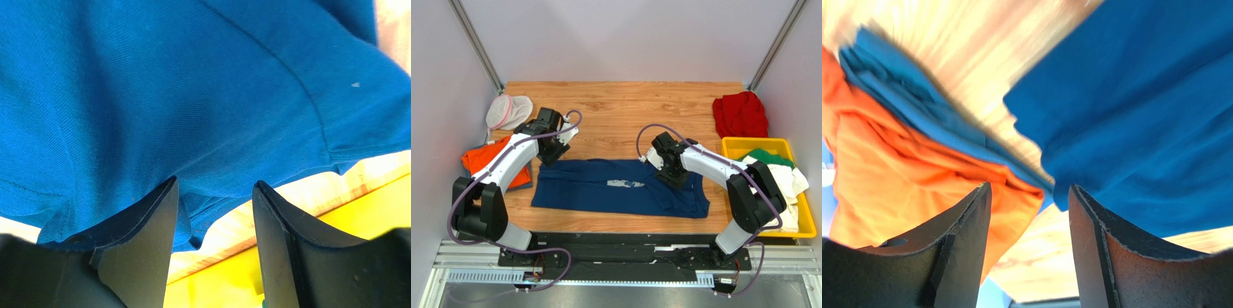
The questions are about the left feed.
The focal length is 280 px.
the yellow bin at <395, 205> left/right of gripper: right
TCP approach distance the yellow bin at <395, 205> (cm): 4
